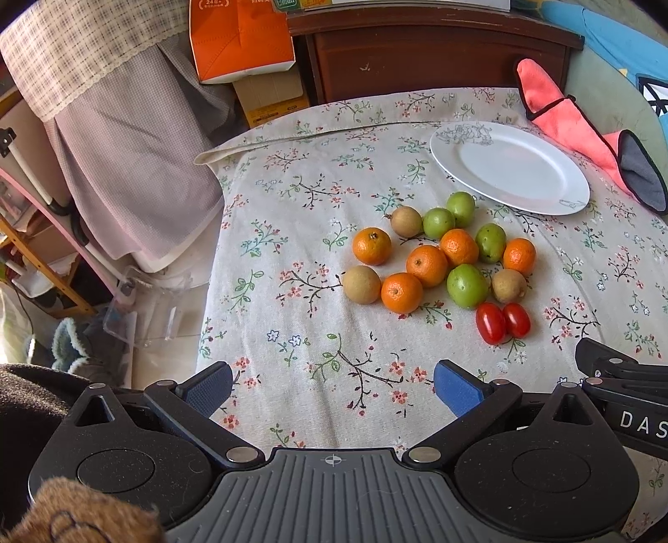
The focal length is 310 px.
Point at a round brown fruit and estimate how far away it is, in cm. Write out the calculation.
Pixel: (360, 281)
Opposite edges: (341, 281), (380, 288)
Apparent size = √((380 − 341)² + (288 − 281)²) = 40 px
Physical size ≈ 2.9 cm
Distance from the camera = focal length × physical size ÷ apparent size = 310 × 2.9 ÷ 40 = 22.5 cm
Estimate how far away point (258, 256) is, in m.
0.280
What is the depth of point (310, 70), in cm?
38.7
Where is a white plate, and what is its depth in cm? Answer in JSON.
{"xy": [504, 163], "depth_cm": 31.1}
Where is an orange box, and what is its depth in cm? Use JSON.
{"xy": [237, 38], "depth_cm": 36.8}
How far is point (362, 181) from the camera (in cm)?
32.1
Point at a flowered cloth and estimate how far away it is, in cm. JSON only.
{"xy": [328, 372], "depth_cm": 20.9}
